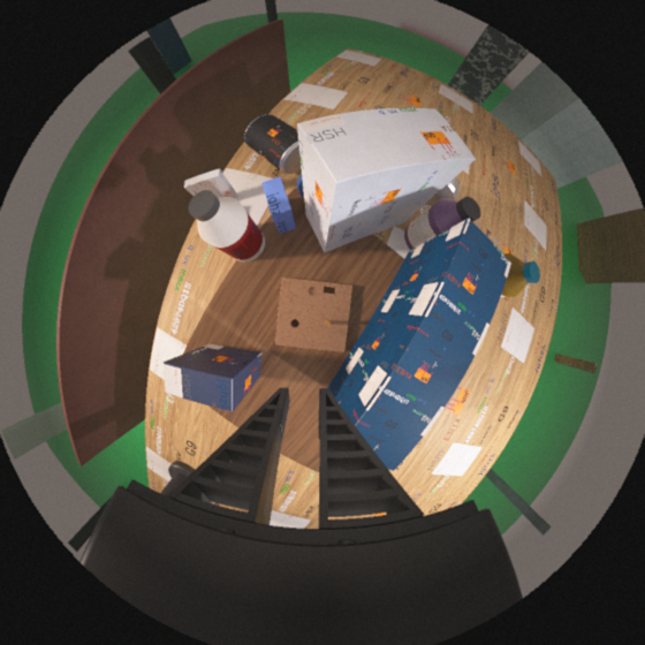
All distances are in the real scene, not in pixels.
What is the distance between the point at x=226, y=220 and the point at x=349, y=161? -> 14 cm.
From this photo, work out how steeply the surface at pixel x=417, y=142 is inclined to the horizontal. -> 0°.
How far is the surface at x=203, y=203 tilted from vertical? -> 90°.
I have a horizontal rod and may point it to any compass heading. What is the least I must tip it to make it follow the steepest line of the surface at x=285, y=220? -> 90°.
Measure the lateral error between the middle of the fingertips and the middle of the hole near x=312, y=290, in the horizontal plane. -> 7 cm.
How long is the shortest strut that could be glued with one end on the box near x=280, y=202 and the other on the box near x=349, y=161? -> 2 cm.
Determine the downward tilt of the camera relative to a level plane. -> 85°.
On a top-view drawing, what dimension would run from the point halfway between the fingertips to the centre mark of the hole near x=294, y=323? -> 3 cm.
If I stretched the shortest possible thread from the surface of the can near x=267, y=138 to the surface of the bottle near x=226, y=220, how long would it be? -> 10 cm.
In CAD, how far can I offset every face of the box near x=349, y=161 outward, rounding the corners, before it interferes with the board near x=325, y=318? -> 5 cm.
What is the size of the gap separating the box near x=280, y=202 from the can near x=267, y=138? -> 4 cm.
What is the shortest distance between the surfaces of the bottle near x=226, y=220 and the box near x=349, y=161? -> 7 cm.
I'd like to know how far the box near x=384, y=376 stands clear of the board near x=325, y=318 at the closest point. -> 1 cm.
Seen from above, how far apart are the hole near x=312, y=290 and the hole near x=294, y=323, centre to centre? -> 5 cm.
